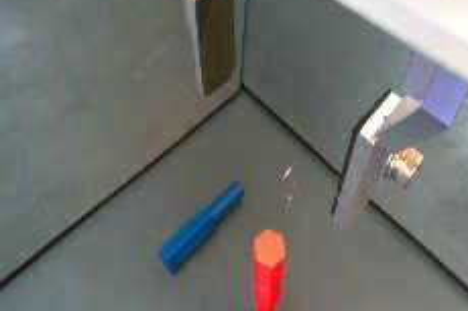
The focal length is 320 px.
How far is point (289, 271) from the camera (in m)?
0.317
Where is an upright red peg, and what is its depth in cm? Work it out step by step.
Location: (269, 281)
Edge pixels: (253, 279), (283, 279)
Size in the image = 283 - 253 = 30 px
True size ~ 2.2 cm
Distance from the camera = focal length * true size / size in the image = 320 * 2.2 / 30 = 23.5 cm
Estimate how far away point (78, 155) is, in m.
0.331
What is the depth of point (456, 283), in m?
0.312
